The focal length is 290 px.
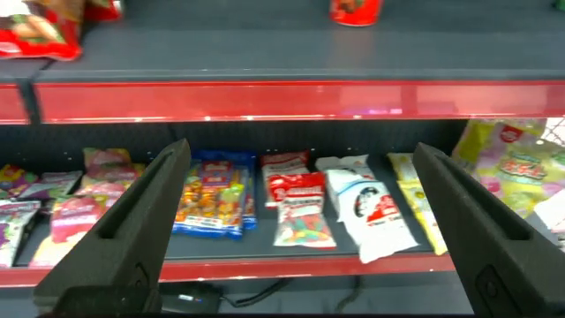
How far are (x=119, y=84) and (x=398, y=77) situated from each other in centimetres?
26.9

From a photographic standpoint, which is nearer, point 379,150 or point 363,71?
point 363,71

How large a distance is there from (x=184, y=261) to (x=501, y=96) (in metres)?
0.54

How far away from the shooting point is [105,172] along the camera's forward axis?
0.68 metres

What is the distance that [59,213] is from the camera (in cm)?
60.4

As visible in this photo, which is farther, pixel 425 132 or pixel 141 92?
pixel 425 132

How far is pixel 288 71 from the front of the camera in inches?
11.28

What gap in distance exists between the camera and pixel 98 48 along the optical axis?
0.33 m

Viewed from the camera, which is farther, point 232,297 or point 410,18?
point 232,297

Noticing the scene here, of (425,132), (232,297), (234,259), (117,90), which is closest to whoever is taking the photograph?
(117,90)

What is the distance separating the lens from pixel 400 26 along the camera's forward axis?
388mm

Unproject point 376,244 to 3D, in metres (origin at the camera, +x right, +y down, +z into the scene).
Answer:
(0.175, 0.151, 0.550)

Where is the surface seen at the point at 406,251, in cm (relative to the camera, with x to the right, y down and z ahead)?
(24.0, 17.1, 57.0)

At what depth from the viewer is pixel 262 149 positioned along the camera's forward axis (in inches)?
27.88

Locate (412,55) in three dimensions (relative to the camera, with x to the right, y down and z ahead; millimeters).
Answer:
(143, -121, 323)

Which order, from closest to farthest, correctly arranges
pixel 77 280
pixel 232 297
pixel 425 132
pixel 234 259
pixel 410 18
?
pixel 77 280
pixel 410 18
pixel 234 259
pixel 425 132
pixel 232 297

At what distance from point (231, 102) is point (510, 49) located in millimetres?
333

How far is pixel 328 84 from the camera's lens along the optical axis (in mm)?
284

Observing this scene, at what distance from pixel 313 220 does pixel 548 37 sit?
443mm

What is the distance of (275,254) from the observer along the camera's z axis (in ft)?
1.80

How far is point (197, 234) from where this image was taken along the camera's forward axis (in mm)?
560

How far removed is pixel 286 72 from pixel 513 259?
0.807ft

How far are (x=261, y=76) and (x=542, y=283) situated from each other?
254mm
